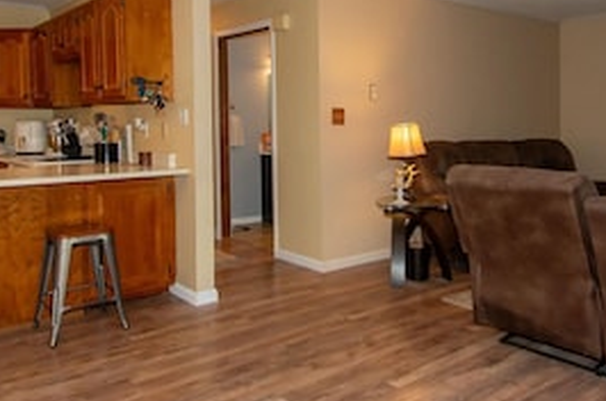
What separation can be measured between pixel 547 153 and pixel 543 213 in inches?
159

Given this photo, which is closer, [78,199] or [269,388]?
[269,388]

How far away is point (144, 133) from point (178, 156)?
0.57 meters

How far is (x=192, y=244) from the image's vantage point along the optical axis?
4121 millimetres

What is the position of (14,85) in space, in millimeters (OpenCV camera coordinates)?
(-2781, -1131, 5688)

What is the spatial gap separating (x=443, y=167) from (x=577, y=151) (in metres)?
2.99

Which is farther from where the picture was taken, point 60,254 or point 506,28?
point 506,28

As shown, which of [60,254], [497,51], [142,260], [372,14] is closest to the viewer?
[60,254]

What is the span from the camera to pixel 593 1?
610cm

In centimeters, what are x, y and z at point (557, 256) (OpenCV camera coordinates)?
(124, 26, 292)

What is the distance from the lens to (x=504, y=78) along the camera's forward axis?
651 cm

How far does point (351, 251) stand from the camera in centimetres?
521

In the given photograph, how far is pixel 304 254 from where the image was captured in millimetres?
5197

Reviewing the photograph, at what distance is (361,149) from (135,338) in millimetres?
2570

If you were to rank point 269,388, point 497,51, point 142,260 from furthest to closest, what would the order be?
point 497,51 > point 142,260 > point 269,388

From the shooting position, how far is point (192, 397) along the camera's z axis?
9.12 ft

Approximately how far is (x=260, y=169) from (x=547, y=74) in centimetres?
370

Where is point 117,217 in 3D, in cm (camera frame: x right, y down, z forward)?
(-123, 10, 398)

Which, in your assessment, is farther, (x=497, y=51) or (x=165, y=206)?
(x=497, y=51)

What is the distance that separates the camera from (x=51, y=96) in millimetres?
5574

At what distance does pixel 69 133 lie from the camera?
566cm

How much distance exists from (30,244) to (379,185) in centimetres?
294

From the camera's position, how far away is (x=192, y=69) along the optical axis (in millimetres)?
3951
